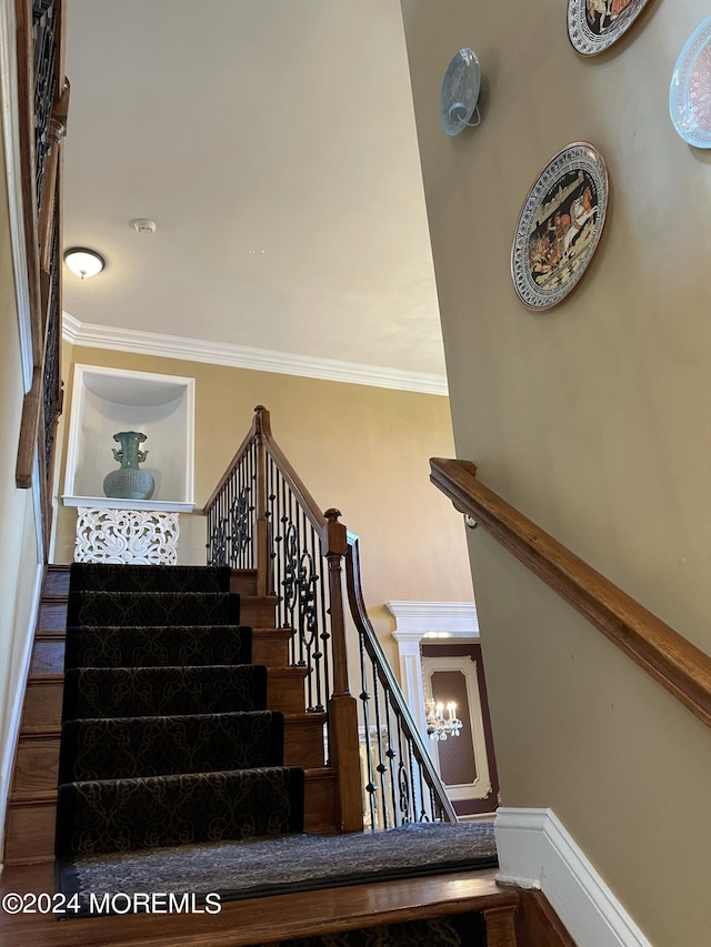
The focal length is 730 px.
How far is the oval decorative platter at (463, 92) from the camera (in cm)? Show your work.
Edge pixels: (460, 49), (459, 134)
Physical size ≈ 24.1 cm
Size in pixels = √((460 − 459)² + (134 − 49)²) = 85 px
Depth = focal length × physical size / size in pixels = 730 × 24.1 / 85 = 207.0 cm
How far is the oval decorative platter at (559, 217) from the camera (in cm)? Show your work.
Edge pixels: (592, 146), (528, 308)
Physical size ≈ 40.0 cm
Size in pixels = √((592 − 528)² + (308 − 146)²) = 174 px
Depth = focal length × physical size / size in pixels = 730 × 40.0 / 174 = 167.8 cm
